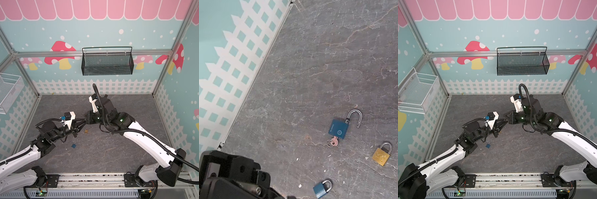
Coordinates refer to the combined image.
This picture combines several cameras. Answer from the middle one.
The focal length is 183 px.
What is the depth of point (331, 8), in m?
0.58
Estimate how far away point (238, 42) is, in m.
0.69
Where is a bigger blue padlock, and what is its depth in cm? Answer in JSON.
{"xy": [339, 130], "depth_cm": 42.0}
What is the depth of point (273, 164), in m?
0.51
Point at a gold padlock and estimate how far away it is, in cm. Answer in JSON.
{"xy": [381, 156], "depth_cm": 35.6}
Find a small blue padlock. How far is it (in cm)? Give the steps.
Position in the image: (320, 189)
Edges: (314, 193), (332, 181)
Size in pixels = sqrt((332 - 314)^2 + (193 - 181)^2) = 22 px
Physical size: about 4.5 cm
Distance from the camera = focal length * physical size / size in pixels = 183 * 4.5 / 22 = 37.4 cm
